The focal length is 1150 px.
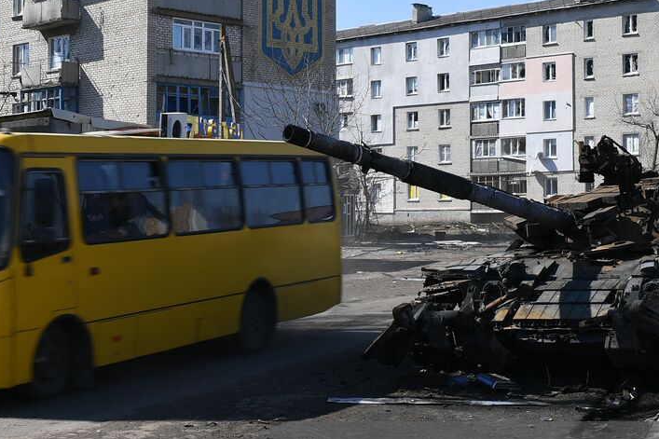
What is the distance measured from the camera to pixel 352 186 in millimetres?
48473

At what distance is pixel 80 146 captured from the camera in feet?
35.9

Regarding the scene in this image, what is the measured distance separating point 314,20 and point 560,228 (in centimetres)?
3500

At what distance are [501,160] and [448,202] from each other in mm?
3884

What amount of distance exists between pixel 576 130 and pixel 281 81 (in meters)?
24.9

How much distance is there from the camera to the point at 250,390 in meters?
11.0

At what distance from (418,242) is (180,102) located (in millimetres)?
10531

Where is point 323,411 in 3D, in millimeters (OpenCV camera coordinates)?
(-50, 1622, 9785)

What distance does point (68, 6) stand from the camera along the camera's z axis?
142ft

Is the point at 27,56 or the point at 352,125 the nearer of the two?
the point at 27,56

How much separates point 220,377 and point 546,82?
55.9 m

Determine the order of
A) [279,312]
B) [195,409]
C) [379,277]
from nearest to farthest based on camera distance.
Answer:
[195,409] < [279,312] < [379,277]

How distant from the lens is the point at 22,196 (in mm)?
9934

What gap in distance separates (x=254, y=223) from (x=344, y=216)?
120ft

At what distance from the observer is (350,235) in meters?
48.7

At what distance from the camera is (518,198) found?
1231 cm

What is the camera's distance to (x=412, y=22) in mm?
71858

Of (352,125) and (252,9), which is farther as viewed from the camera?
(352,125)

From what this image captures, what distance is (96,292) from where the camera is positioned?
35.6 ft

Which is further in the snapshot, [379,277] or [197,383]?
[379,277]

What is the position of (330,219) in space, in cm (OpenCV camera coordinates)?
(1, 0, 1540)

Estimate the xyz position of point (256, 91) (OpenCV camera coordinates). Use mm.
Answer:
(-2794, -4903, 44001)

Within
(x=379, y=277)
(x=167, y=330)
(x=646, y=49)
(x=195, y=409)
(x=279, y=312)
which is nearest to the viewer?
(x=195, y=409)
